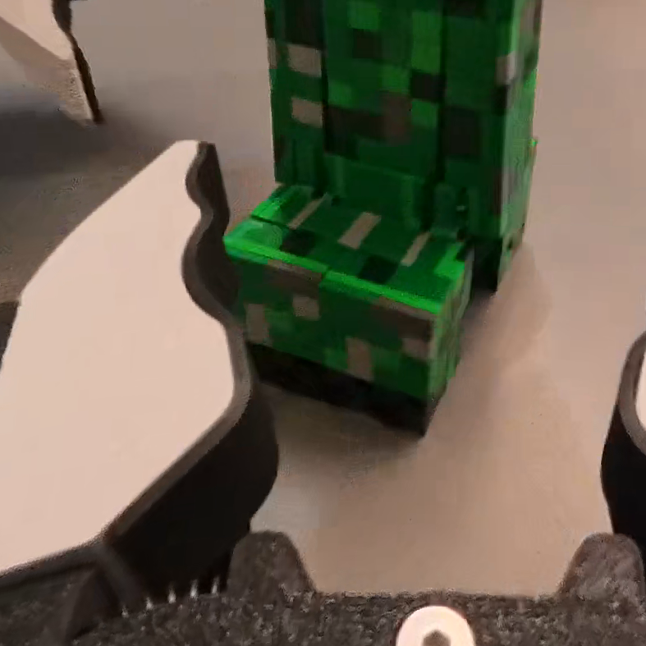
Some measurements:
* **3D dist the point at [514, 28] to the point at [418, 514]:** 127 millimetres.
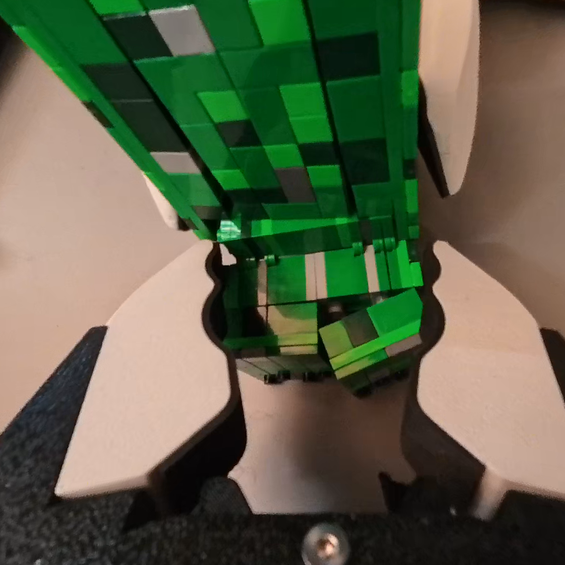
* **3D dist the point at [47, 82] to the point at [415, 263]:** 288 millimetres.
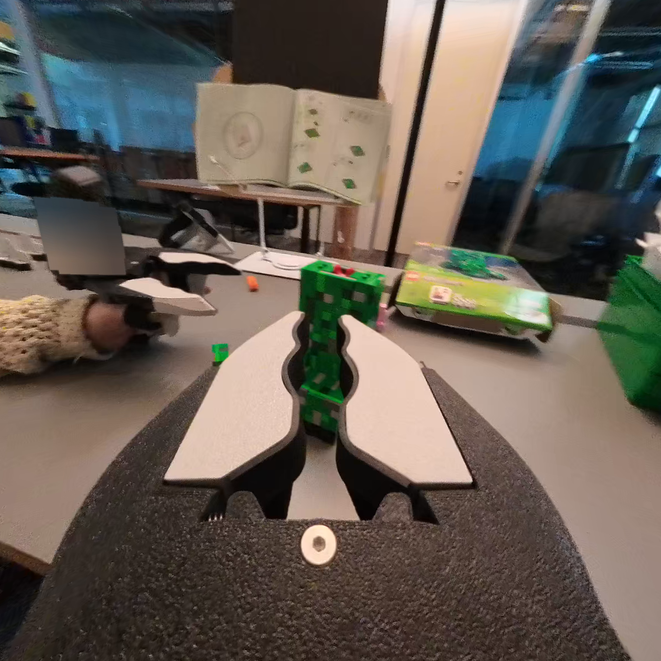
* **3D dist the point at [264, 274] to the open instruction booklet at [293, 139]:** 268 millimetres.
